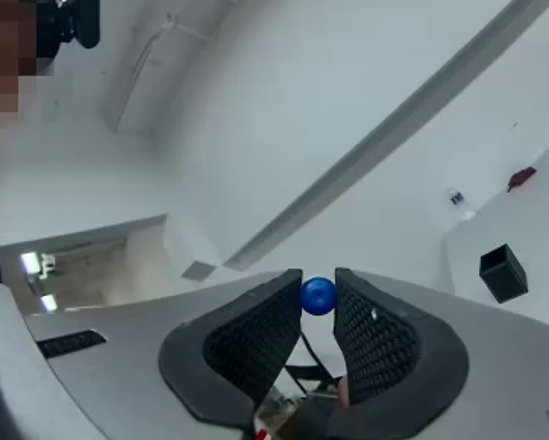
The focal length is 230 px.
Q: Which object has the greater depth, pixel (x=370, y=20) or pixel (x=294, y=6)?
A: Pixel (x=294, y=6)
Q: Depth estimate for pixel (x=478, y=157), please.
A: About 0.845 meters
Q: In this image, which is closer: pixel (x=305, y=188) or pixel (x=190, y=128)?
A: Pixel (x=305, y=188)
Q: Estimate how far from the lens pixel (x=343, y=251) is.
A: About 1.384 meters
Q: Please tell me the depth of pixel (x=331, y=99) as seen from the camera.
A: About 1.057 meters
